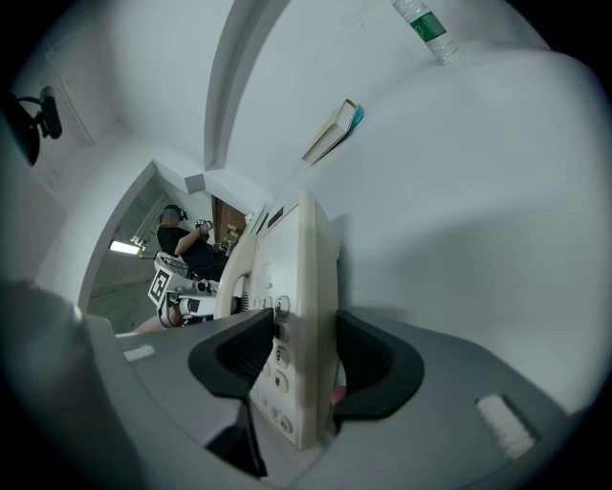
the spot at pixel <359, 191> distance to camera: 19.6cm
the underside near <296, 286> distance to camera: 9.0cm
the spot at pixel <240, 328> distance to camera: 6.3cm
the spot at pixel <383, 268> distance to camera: 11.3cm
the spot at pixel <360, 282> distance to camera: 12.6cm
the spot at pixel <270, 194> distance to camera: 158.3cm
